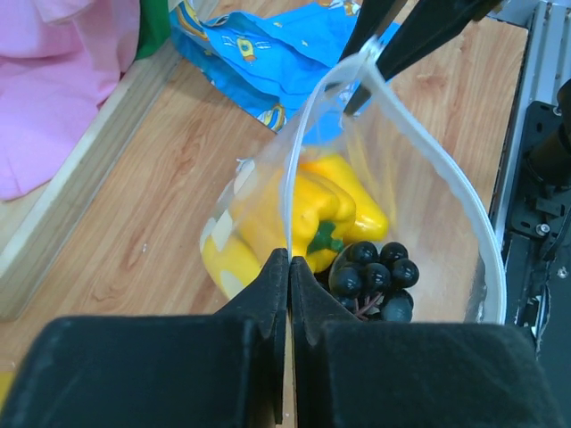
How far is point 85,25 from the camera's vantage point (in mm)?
321

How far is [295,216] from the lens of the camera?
0.685ft

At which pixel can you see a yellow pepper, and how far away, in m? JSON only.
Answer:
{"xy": [335, 209], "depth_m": 0.225}

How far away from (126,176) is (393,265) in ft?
1.128

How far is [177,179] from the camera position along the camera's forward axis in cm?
42.2

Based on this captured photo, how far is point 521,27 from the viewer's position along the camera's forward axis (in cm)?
55.7

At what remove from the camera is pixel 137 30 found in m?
0.371

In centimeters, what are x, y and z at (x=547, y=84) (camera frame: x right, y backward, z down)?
(36.4, -48.8, -18.9)

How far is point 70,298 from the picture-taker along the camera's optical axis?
36.7cm

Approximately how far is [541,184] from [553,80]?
0.188m

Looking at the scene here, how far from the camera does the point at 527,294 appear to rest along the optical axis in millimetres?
376

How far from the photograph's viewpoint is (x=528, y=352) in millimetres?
32

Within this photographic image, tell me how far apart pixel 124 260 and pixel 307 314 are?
14.01 inches

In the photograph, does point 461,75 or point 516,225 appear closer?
point 516,225

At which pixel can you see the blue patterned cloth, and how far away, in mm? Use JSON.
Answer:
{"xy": [260, 53], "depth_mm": 442}

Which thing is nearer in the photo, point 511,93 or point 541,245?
point 541,245

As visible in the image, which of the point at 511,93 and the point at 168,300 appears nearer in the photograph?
the point at 168,300

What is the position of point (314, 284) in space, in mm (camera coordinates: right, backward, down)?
(7, -106, 20)

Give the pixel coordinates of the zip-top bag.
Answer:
(419, 164)

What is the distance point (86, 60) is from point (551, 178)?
60.0 cm
